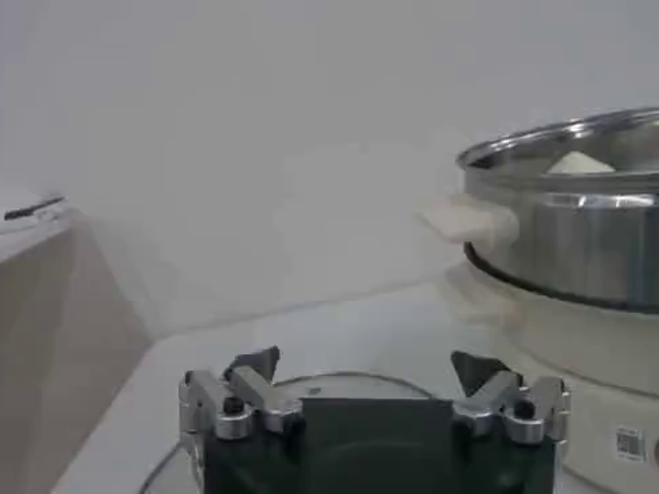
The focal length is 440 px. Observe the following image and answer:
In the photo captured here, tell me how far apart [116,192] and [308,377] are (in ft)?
1.236

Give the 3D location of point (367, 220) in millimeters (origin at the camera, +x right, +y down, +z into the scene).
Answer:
(55, -38, 642)

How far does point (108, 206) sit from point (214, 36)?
10.85 inches

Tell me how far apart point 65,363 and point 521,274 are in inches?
28.24

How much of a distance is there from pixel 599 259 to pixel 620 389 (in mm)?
87

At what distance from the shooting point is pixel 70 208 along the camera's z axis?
0.625 metres

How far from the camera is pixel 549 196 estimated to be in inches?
9.55

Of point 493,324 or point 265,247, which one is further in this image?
point 265,247

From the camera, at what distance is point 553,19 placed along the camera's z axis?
1.813 ft

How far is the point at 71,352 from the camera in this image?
2.328 feet

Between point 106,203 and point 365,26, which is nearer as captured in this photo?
point 365,26

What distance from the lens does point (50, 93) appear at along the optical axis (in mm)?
585

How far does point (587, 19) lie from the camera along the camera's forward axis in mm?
552

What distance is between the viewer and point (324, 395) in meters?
0.461

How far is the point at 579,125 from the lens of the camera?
0.422 m

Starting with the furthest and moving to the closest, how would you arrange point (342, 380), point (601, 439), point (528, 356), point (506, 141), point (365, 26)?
point (365, 26), point (342, 380), point (506, 141), point (528, 356), point (601, 439)

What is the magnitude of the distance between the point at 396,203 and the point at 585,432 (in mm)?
406

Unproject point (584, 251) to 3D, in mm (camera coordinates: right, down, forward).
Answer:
(140, 3, 237)

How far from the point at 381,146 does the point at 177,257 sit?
0.336 m

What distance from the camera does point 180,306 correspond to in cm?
68.6

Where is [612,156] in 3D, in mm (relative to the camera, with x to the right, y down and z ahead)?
(276, -88, 420)

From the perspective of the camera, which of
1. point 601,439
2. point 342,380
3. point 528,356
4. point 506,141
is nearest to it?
point 601,439
